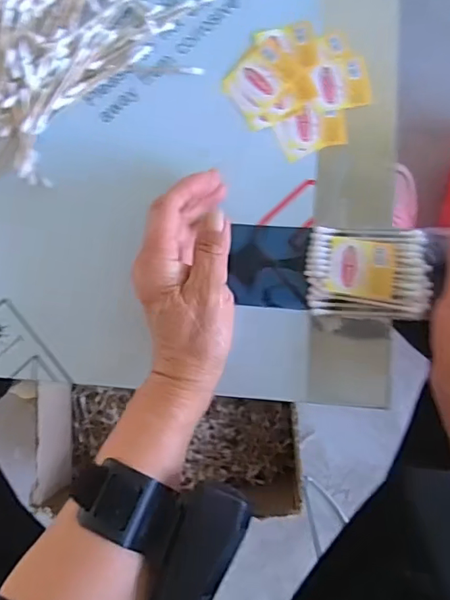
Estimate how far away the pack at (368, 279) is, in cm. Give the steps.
Edge pixels: (304, 273), (431, 273)
Actual span: about 8.9 cm
Span in pixels = 431 - 304 = 127 px
Focal length: about 510 px
Depth = focal length * actual span / span in pixels = 510 * 8.9 / 127 = 35.7 cm
